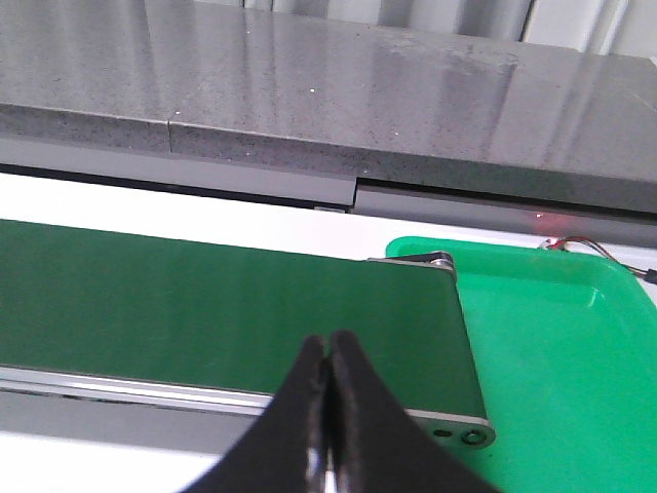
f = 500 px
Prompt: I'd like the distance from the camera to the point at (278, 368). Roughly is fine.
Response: 0.34 m

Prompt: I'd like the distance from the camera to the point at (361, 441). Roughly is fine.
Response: 0.07 m

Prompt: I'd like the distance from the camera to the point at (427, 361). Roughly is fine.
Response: 0.36 m

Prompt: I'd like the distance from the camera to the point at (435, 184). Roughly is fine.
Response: 0.59 m

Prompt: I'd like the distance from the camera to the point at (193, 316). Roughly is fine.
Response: 0.37 m

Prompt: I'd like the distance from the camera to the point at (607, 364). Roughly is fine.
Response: 0.46 m

